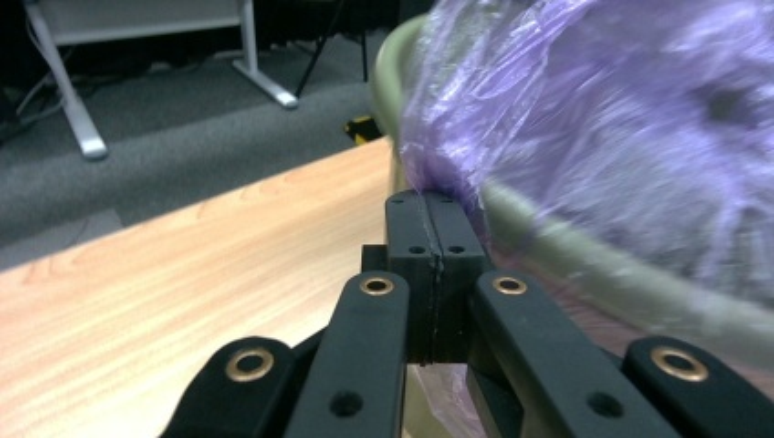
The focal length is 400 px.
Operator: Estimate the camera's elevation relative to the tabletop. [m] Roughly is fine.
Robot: 0.25 metres
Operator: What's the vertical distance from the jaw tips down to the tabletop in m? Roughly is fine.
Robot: 0.17 metres
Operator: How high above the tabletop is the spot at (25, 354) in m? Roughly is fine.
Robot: 0.00 metres
